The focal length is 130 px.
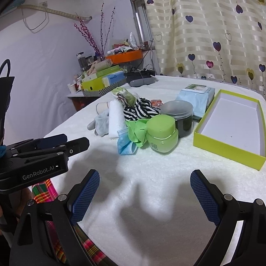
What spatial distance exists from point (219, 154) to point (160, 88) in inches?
16.83

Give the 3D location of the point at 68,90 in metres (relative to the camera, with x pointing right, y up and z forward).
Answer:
(-0.680, 0.442, 1.140)

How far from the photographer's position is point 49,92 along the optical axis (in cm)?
100.6

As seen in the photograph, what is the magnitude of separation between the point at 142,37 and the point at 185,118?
3.222 ft

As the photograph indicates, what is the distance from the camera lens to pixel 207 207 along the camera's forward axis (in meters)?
0.07

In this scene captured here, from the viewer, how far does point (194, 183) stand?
9.2cm

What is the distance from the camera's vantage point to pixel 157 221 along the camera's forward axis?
0.449 feet

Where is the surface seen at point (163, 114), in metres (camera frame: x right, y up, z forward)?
(0.057, 0.035, 0.231)

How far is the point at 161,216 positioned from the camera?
14.0cm

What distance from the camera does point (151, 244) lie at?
0.366 feet

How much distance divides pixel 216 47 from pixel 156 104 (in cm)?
64.2

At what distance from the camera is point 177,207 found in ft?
0.47

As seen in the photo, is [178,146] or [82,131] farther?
[82,131]

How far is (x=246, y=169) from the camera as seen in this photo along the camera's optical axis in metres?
0.14

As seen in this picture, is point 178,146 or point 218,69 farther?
point 218,69

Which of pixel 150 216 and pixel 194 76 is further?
pixel 194 76

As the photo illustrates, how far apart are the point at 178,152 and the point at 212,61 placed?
28.31 inches
